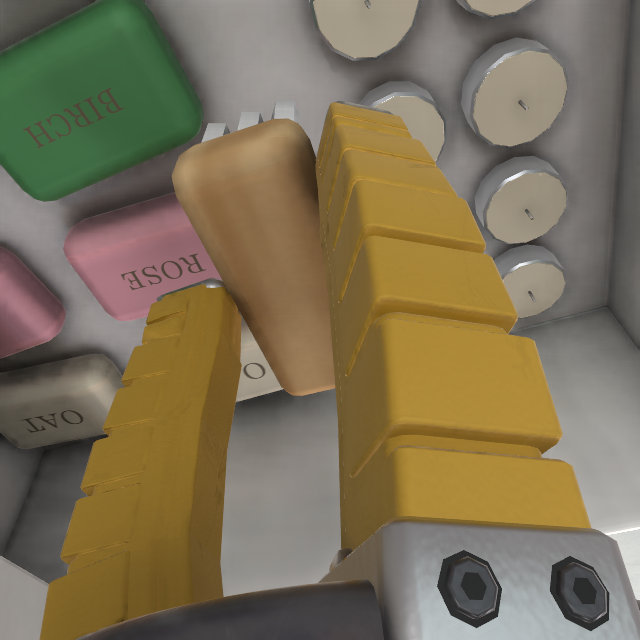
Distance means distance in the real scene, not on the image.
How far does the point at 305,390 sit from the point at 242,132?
80mm

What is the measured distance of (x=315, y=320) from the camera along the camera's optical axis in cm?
14.3

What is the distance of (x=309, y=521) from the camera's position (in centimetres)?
25.5

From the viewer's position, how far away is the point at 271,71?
20.1cm

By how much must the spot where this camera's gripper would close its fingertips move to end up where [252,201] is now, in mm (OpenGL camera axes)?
(-15, 16, 22)

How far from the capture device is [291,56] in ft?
0.649

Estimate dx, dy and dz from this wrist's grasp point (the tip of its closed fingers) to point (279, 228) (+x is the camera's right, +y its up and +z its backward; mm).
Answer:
(-10, 10, 17)

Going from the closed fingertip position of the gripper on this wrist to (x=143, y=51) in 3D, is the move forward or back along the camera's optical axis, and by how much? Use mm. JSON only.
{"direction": "forward", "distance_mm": 31}

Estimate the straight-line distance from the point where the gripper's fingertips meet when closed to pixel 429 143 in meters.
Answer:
0.100

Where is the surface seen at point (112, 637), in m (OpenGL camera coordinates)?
(-0.016, -0.025, -0.041)

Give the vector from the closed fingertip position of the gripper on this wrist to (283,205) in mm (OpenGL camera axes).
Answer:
(-8, 15, 21)

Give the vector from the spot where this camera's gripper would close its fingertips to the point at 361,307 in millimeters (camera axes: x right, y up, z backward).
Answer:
(5, -10, 81)

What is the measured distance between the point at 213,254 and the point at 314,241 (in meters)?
0.026

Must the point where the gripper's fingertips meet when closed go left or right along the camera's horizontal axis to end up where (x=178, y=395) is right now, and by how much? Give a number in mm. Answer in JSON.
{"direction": "left", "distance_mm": 31}

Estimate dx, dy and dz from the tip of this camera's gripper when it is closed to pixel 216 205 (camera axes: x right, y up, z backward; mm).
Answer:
(-24, 15, 22)

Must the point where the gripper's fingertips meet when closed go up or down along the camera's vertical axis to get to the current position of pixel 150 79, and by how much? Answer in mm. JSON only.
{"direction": "up", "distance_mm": 71}

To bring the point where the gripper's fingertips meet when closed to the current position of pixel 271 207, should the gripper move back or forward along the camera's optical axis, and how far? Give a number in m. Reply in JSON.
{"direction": "back", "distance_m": 0.021}

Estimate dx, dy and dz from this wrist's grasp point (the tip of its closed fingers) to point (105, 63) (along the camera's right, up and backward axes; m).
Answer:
(-0.071, 0.074, -0.031)

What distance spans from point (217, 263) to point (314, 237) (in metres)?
0.026

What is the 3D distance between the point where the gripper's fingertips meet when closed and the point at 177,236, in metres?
0.100
